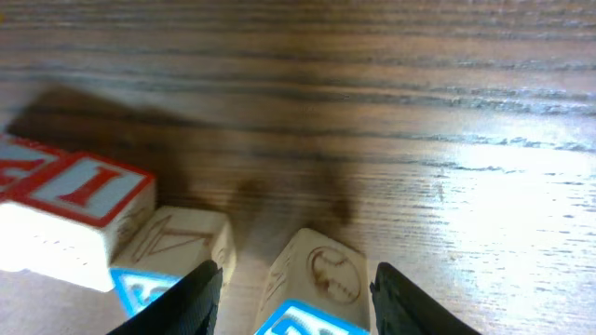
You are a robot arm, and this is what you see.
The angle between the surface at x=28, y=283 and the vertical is 90°.
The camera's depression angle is 58°.
